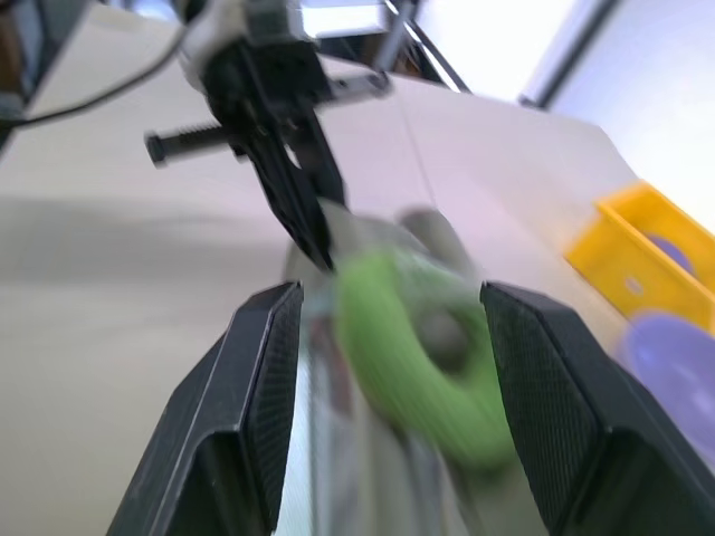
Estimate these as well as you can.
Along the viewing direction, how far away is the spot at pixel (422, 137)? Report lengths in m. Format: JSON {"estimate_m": 0.581}
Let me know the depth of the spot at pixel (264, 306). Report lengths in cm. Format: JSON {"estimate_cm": 7.8}
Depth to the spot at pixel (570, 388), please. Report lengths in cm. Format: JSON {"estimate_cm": 6.2}
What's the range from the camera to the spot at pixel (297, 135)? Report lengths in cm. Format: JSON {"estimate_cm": 20.7}
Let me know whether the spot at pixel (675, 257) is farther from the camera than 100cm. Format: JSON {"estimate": false}
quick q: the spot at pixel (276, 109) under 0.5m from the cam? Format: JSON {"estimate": true}
